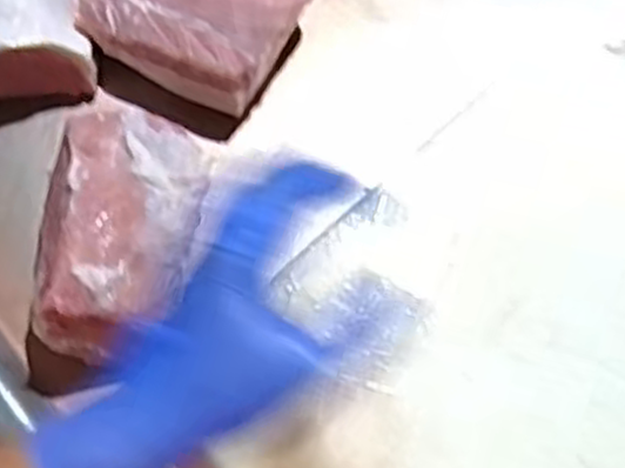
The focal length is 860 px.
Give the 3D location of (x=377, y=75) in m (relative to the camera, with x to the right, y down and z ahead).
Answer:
(0.053, -0.131, 0.716)

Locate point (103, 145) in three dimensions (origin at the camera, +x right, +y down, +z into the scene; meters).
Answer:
(-0.143, -0.061, 0.574)

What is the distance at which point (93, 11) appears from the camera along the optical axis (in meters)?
0.645

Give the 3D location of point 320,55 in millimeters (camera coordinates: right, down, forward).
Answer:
(6, -149, 713)

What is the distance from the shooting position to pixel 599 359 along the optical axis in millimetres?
473

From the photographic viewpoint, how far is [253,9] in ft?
2.120

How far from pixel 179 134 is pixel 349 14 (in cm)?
20.6

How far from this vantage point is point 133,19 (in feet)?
2.109

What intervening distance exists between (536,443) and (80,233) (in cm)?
29.7

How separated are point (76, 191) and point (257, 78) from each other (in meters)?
0.171

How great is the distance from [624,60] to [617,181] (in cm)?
10.7

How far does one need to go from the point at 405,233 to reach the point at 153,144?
0.199 m

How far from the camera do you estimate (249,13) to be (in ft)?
2.116

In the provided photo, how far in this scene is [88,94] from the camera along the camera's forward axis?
67.5cm

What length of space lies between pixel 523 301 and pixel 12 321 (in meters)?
0.347

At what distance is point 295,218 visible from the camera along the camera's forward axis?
0.395 meters

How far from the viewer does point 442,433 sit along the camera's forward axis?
0.446 m

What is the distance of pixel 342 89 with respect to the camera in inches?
27.85
